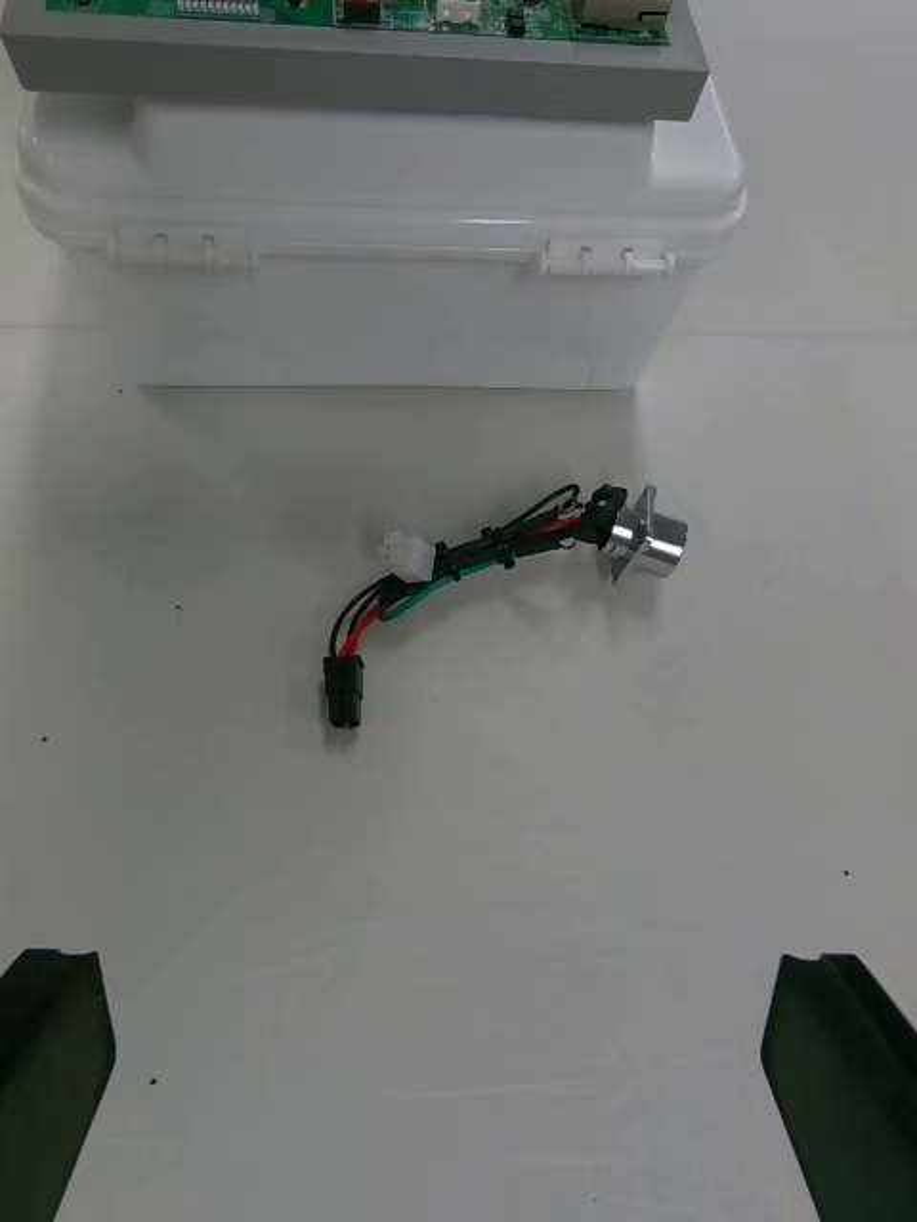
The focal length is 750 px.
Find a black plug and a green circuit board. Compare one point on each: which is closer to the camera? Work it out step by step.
Black plug: at (342, 680), depth ≈ 28.5 cm
Green circuit board: at (488, 20), depth ≈ 21.3 cm
Comparison: 21.3 < 28.5
Answer: green circuit board
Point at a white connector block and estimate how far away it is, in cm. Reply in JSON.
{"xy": [444, 10], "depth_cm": 21.0}
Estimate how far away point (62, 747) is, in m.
0.275
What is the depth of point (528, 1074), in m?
0.251
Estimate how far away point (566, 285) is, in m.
0.290
